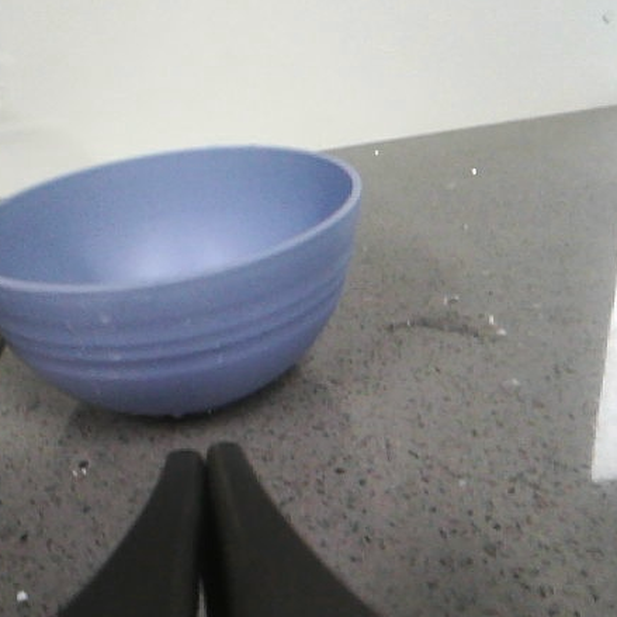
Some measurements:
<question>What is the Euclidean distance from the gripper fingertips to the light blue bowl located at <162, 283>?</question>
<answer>0.093 m</answer>
